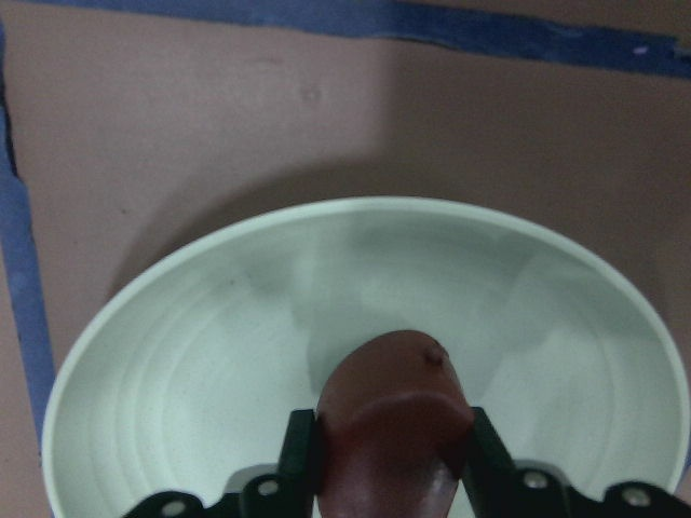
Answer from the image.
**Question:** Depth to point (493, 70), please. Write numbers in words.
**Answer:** Thirteen centimetres.

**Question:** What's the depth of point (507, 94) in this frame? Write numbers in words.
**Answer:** Thirteen centimetres.

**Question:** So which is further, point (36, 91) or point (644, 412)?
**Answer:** Point (644, 412).

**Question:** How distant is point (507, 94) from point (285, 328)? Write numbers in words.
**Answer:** Nine centimetres.

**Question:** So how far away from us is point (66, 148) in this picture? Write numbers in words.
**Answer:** Thirteen centimetres.

